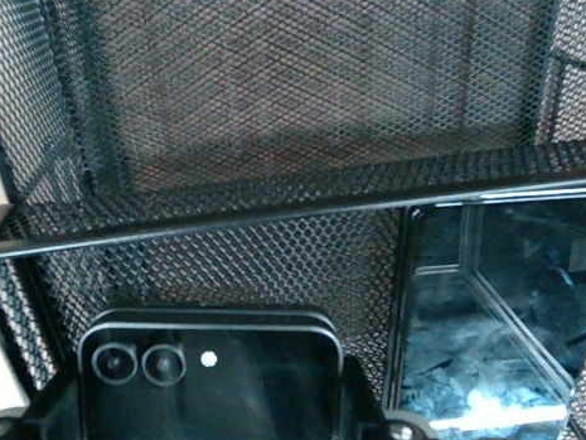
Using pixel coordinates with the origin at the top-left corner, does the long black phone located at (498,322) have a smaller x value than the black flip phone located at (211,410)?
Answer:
no
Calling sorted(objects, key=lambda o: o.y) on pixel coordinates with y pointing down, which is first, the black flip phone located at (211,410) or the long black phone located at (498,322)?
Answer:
the long black phone
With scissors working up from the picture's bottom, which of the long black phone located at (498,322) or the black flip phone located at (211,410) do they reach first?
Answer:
the black flip phone
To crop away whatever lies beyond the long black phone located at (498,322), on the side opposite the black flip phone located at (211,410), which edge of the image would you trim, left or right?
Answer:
right
